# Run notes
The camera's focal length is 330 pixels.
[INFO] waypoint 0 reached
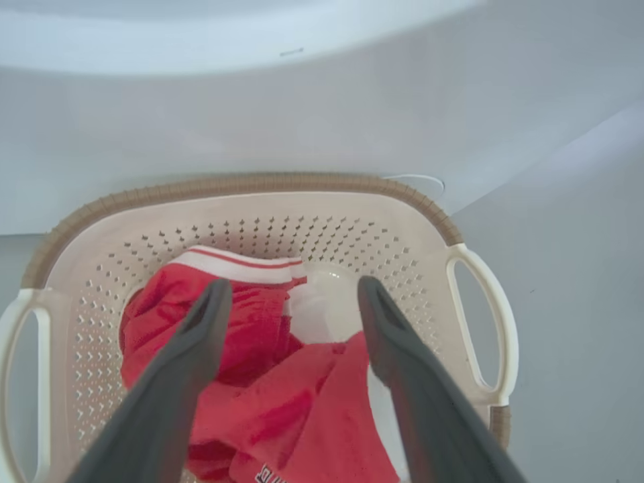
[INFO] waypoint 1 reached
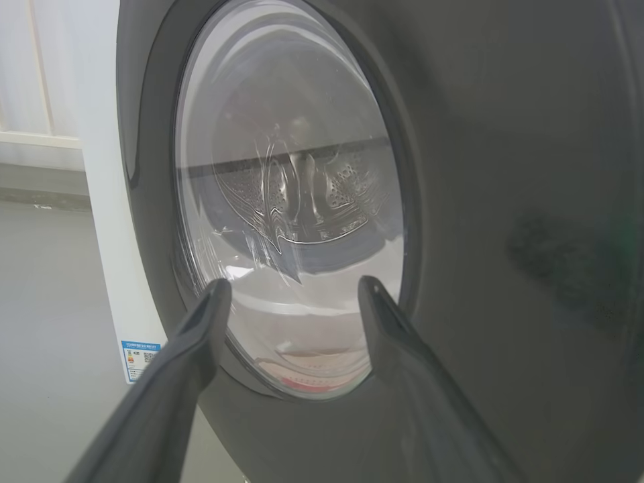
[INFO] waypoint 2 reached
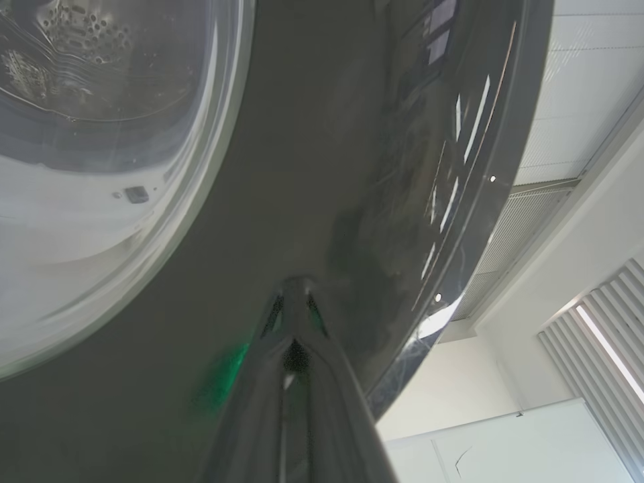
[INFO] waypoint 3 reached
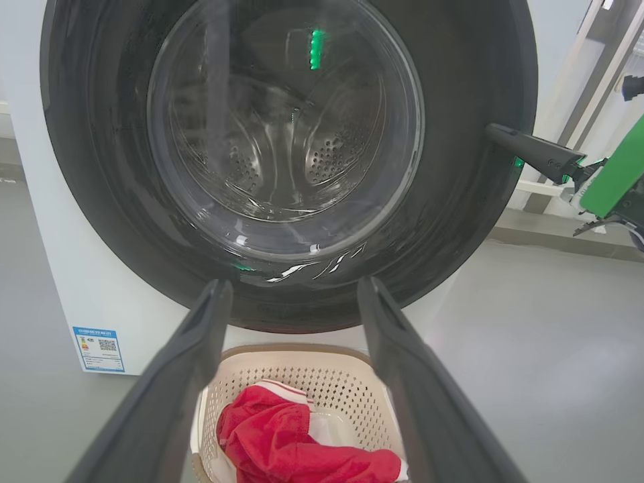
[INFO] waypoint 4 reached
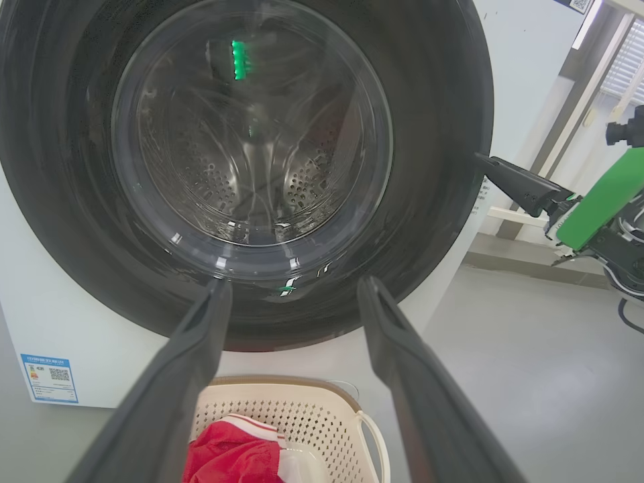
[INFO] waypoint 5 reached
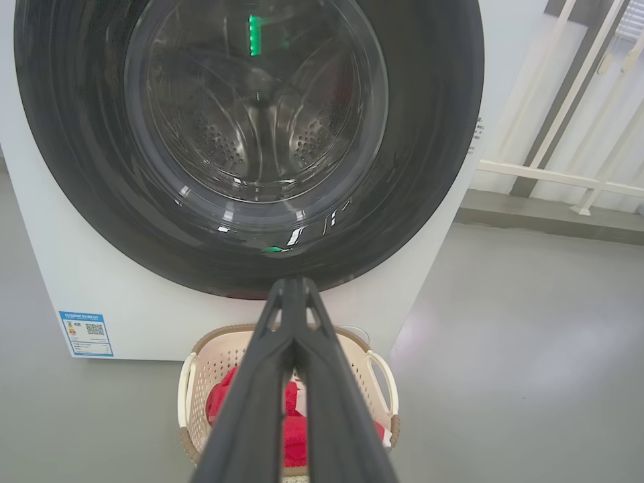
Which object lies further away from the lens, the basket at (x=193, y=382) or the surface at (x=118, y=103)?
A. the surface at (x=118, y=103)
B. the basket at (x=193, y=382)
B
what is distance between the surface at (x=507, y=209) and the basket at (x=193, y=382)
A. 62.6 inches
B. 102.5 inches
A
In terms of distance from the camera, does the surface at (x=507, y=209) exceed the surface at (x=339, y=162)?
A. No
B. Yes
B
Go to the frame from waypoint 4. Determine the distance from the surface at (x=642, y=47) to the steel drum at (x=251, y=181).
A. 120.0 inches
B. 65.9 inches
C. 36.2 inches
B
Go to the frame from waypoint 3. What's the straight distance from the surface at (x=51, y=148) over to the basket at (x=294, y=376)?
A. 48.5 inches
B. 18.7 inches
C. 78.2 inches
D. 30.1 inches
B
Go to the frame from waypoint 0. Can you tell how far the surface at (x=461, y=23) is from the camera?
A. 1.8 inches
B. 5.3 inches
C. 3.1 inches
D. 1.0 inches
B
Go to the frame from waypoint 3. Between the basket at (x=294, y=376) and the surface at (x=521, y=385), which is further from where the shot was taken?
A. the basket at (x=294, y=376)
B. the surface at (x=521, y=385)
B
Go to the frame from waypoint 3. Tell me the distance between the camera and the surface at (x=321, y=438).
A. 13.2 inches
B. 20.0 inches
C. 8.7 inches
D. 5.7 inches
B
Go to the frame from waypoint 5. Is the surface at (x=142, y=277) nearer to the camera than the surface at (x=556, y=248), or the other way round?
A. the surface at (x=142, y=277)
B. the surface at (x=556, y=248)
A
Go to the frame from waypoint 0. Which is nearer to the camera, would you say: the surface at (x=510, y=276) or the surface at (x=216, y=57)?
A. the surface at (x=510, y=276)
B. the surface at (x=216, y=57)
B
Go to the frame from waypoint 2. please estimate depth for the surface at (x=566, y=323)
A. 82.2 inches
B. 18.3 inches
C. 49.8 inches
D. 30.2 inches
A
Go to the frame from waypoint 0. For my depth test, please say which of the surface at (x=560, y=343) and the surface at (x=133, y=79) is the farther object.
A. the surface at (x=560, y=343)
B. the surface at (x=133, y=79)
A
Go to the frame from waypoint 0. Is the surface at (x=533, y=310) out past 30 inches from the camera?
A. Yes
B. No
B
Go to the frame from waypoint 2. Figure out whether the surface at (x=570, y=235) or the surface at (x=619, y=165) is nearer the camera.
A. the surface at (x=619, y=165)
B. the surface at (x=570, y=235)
A
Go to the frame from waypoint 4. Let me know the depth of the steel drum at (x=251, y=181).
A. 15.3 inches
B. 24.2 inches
A
